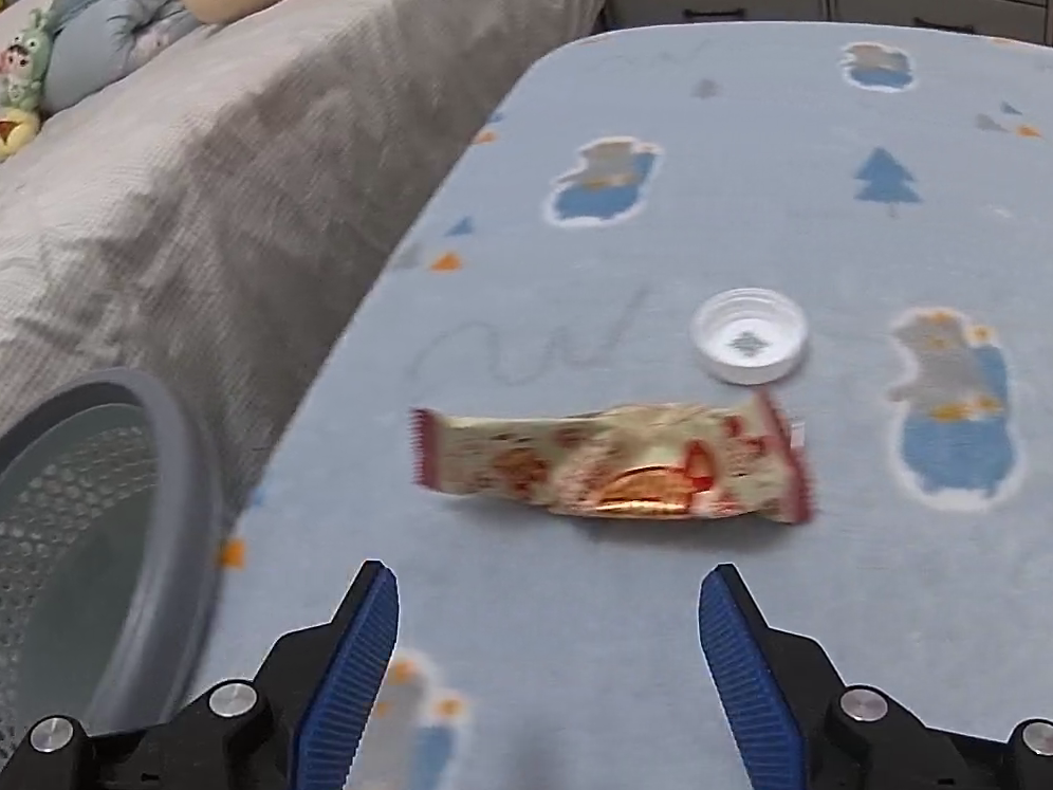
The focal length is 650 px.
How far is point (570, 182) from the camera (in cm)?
33.3
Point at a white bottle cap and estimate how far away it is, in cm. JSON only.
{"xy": [751, 336], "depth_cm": 23.4}
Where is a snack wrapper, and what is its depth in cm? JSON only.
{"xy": [628, 460], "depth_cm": 18.5}
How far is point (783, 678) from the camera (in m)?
0.081
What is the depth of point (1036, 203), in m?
0.245
